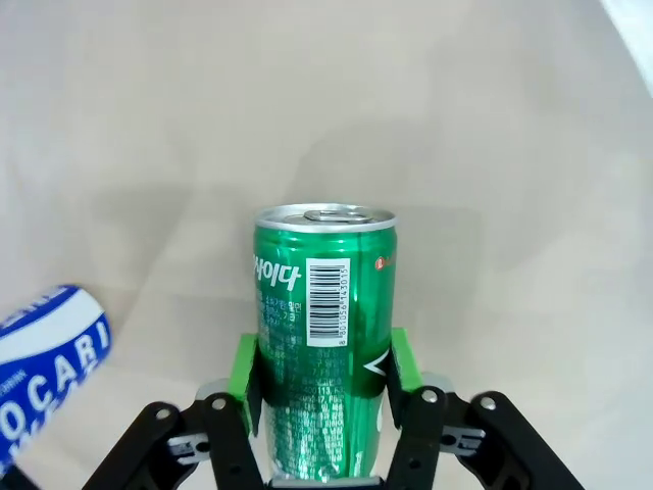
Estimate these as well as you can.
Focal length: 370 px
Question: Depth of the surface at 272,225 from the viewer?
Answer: 11.5 centimetres

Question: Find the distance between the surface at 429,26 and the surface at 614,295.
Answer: 18.5 centimetres

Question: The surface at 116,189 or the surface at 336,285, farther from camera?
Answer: the surface at 116,189

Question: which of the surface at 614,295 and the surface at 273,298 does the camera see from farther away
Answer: the surface at 614,295

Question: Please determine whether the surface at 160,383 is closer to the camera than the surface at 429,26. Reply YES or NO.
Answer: NO

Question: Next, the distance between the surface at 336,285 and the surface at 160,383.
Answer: 14.0 centimetres

